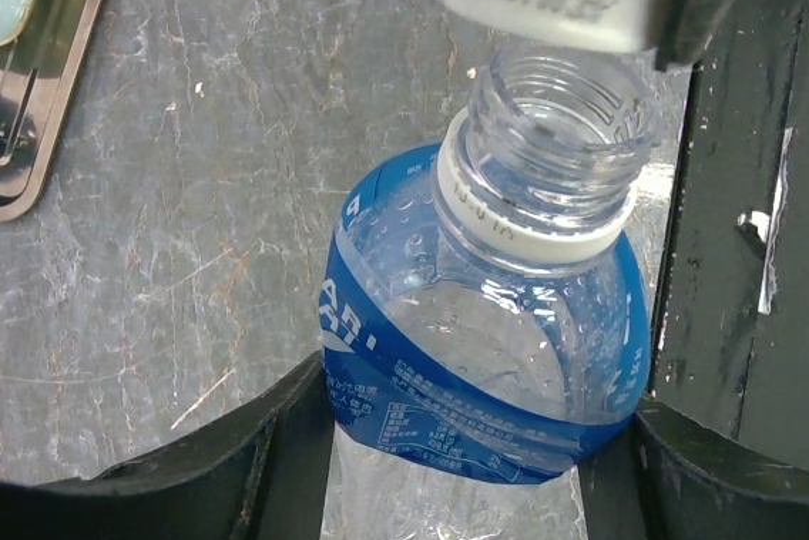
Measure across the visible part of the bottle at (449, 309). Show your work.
True size ≈ 6.4 cm
Opposite edges: (319, 307), (645, 312)
Size in pixels = √((645 - 319)² + (312 - 307)²) = 326 px
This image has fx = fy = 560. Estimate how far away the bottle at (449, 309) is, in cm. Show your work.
Depth = focal length · true size / size in pixels = 560 · 6.4 / 326 = 11.0 cm
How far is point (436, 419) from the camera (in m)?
0.119
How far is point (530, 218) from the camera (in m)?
0.086
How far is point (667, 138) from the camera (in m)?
0.384
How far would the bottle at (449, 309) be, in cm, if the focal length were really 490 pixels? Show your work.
Depth = focal length · true size / size in pixels = 490 · 6.4 / 326 = 9.6 cm
